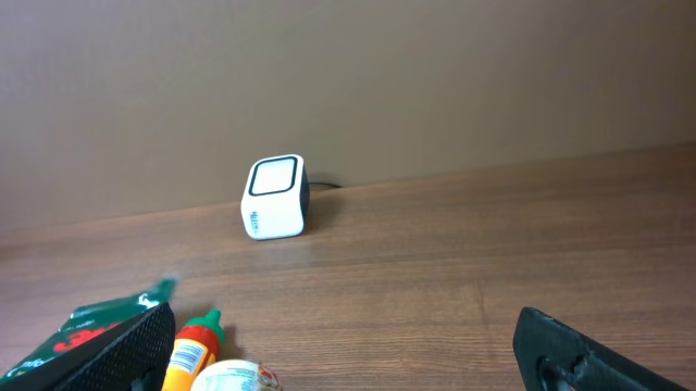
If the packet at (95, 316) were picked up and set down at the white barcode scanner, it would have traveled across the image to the right.
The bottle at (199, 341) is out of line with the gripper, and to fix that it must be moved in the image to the right.
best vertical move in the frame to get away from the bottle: up
